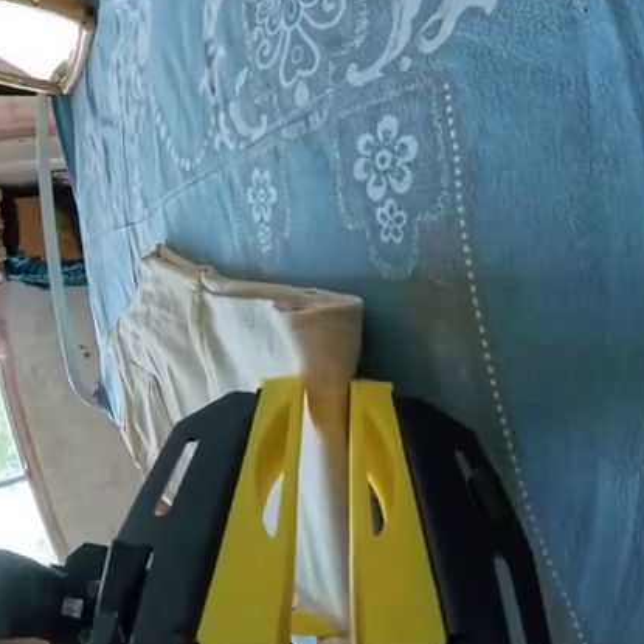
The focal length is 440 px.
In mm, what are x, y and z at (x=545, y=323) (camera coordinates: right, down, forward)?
(85, -2, 155)

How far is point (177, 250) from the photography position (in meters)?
0.470

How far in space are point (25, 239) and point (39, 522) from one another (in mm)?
2520

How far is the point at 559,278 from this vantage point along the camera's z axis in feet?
0.486

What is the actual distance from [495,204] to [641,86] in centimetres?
7.3

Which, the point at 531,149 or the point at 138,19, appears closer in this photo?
the point at 531,149

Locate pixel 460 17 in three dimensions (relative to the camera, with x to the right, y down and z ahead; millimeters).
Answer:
(57, -131, 160)

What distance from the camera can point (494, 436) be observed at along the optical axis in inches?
6.96

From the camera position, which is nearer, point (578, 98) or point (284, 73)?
point (578, 98)

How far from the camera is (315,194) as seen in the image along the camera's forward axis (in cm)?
25.5

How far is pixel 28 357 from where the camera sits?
112.57 inches

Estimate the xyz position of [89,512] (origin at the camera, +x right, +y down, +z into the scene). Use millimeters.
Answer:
(-2028, 1573, 3217)

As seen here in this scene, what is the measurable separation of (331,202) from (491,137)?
10.4 cm

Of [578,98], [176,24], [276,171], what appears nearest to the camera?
[578,98]

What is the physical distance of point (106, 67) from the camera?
670mm

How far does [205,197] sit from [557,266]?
1.035 ft

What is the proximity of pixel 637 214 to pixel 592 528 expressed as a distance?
0.388ft

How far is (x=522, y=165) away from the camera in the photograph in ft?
0.504

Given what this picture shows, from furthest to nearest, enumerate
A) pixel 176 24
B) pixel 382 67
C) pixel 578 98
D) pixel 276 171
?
pixel 176 24 → pixel 276 171 → pixel 382 67 → pixel 578 98

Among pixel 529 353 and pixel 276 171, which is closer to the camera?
pixel 529 353

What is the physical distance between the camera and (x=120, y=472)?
333.8cm

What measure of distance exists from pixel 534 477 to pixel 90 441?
372.0 cm

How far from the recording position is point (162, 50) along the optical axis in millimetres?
433
